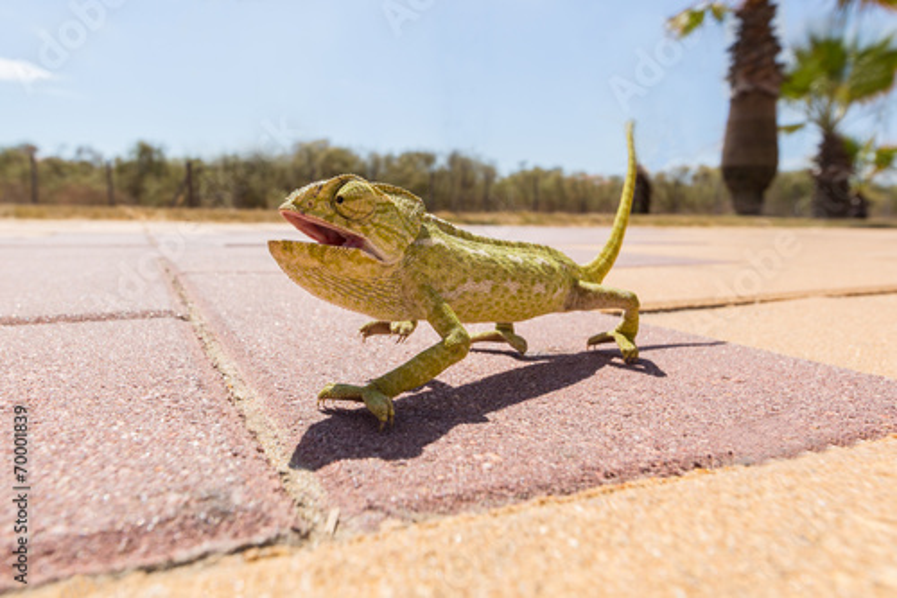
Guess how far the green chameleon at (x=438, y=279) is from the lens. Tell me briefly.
The green chameleon at (x=438, y=279) has a depth from the camera of 198mm.
